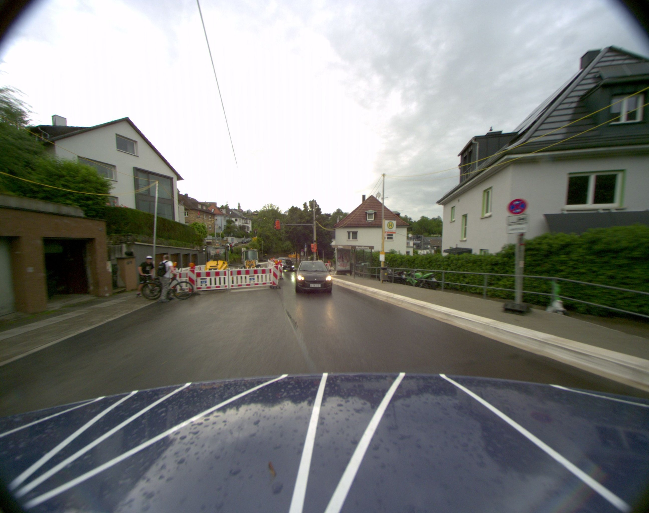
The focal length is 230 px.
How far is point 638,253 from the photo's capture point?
5.77 m

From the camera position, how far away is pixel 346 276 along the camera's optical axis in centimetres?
1995

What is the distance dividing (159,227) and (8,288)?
1041cm

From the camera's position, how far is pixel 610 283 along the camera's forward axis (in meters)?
6.32

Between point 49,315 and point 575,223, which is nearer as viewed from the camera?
point 49,315

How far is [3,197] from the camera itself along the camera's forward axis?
6354mm

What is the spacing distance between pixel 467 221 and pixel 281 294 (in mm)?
12569

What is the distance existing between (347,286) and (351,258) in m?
7.72

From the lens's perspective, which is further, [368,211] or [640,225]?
[368,211]

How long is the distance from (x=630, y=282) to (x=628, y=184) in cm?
482

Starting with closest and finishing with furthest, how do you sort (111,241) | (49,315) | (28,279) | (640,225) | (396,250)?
(28,279)
(49,315)
(640,225)
(111,241)
(396,250)

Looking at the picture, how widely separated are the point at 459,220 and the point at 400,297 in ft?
33.2

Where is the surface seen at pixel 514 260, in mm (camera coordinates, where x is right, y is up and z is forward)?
(6978, -45, 8408)

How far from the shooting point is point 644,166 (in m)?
7.96

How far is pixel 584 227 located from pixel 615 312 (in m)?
3.46

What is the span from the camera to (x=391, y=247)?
106 ft

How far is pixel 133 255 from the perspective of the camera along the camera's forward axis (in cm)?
1172

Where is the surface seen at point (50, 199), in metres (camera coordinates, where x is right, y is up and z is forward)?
(-12.99, 2.81, 10.74)

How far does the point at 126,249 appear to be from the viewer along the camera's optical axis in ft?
38.3

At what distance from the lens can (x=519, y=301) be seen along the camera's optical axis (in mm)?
8453

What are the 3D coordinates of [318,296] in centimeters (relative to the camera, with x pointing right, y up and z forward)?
(-32, -161, 988)

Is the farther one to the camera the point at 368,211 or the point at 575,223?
the point at 368,211

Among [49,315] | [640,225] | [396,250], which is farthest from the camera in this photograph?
[396,250]
